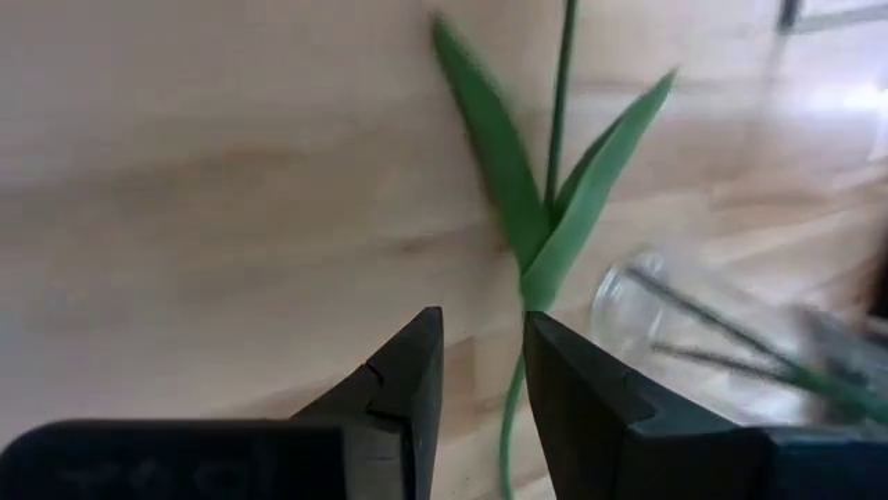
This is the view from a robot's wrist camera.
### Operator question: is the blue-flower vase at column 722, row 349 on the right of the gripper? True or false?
true

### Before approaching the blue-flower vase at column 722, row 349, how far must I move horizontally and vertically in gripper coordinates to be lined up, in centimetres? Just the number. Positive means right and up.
(15.4, -9.0)

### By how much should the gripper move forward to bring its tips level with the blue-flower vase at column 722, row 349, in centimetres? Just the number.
13.6

